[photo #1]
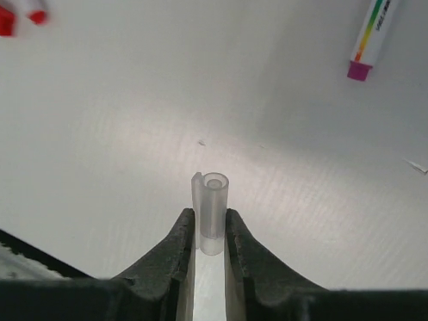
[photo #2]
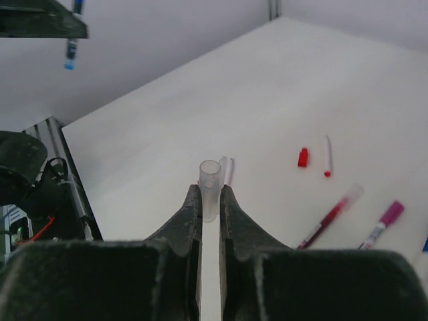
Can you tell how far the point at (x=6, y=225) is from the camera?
17.5 inches
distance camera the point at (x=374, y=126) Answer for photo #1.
6.6 inches
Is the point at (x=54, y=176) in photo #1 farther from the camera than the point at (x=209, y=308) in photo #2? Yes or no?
no
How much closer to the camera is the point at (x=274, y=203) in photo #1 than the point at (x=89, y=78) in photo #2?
18.3 inches
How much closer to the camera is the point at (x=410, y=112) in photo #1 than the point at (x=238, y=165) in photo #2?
10.6 inches
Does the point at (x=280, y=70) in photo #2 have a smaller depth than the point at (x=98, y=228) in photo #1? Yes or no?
no
